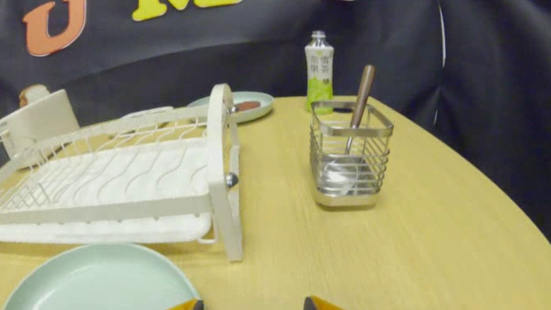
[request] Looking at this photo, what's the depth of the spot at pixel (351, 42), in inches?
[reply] 30.0 in
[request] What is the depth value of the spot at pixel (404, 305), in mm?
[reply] 152 mm
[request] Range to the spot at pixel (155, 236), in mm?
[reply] 186 mm
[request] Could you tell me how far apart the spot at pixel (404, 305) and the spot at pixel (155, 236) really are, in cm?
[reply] 21.1 cm
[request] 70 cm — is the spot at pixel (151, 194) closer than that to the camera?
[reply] yes
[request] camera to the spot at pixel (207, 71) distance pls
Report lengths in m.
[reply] 0.756 m
